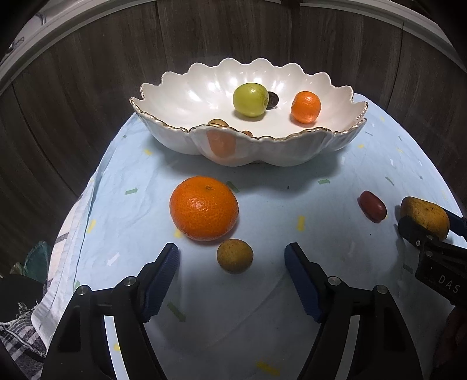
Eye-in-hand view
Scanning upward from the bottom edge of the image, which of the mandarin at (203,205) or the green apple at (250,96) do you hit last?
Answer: the green apple
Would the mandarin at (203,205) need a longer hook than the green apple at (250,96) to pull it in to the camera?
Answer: no
